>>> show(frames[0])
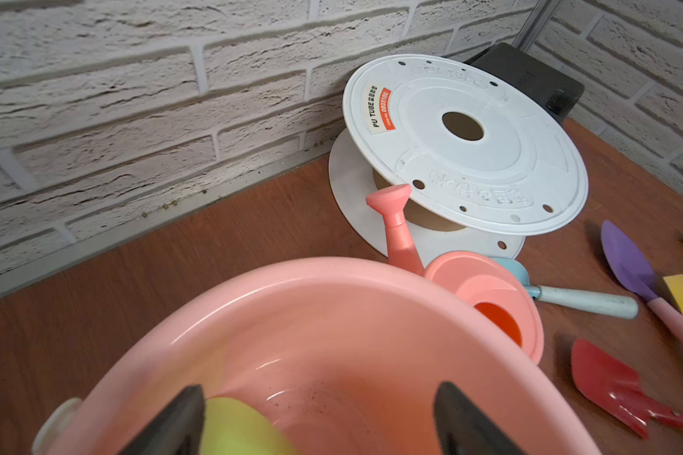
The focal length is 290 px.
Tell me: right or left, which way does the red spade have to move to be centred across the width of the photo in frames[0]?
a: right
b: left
b
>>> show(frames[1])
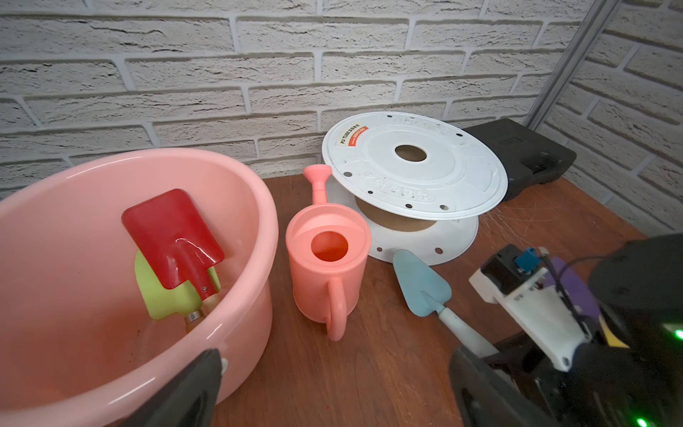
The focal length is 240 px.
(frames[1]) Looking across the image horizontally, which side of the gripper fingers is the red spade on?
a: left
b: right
a
